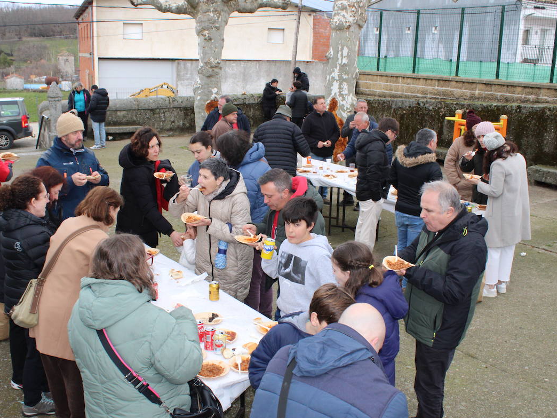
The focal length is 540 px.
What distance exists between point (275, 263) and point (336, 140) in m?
6.14

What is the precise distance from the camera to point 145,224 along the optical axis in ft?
16.9

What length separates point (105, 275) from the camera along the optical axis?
8.24 feet

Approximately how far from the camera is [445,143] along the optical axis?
43.8 ft

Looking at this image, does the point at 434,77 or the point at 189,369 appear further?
the point at 434,77

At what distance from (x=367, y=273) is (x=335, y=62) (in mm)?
10878

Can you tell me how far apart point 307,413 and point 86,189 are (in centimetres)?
415

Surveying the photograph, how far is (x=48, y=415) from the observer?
382 cm

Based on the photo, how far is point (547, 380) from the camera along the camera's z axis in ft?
14.5

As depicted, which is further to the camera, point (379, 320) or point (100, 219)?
point (100, 219)

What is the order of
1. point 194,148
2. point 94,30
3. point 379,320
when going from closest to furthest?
point 379,320
point 194,148
point 94,30

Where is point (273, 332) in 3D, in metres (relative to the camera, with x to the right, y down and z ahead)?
(-0.02, 0.59, 2.54)

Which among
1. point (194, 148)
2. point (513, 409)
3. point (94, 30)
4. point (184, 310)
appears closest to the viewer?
point (184, 310)

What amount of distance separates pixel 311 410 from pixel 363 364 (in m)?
0.25

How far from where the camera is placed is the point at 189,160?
13.0 m

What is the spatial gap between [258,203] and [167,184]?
953mm

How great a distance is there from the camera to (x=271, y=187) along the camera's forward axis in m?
4.05

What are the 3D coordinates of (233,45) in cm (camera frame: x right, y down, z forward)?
(-332, -1197, 3955)

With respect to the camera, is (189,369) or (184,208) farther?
(184,208)

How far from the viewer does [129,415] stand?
251 cm

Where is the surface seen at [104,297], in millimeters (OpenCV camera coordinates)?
(-784, 400, 2399)

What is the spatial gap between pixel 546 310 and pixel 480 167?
1868 mm

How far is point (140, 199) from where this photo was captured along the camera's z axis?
4.97 meters
